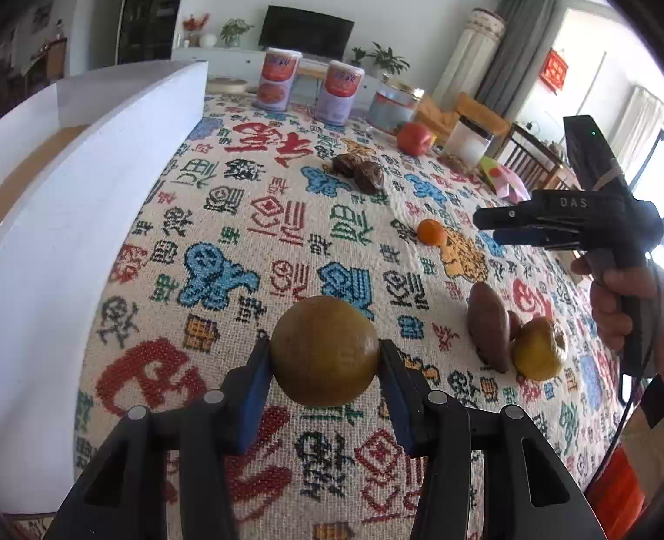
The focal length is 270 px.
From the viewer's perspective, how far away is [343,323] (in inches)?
4.05

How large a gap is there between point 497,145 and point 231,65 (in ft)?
8.694

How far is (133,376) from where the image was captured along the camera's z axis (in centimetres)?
11.5

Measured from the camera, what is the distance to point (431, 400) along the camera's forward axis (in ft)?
0.231

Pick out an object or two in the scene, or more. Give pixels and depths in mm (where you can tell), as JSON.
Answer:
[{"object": "round olive-brown fruit", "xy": [324, 351], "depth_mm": 97}, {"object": "white box", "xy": [79, 205]}]

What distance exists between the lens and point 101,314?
0.417 ft

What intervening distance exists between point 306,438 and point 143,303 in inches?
5.25

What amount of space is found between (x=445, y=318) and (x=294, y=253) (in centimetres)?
14.2

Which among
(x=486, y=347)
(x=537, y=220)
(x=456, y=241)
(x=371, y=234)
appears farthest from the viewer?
(x=456, y=241)

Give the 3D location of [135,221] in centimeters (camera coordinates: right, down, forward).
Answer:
(-16.7, -4.3, 18.2)

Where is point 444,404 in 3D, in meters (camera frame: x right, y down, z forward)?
(0.034, 0.039, 0.068)

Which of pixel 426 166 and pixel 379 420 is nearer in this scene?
pixel 379 420

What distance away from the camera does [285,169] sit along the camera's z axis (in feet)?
0.958

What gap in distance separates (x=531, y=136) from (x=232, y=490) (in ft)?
8.549

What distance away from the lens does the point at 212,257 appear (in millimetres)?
187

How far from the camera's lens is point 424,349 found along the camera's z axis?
191mm

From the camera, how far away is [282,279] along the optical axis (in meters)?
0.194

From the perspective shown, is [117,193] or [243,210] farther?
[243,210]
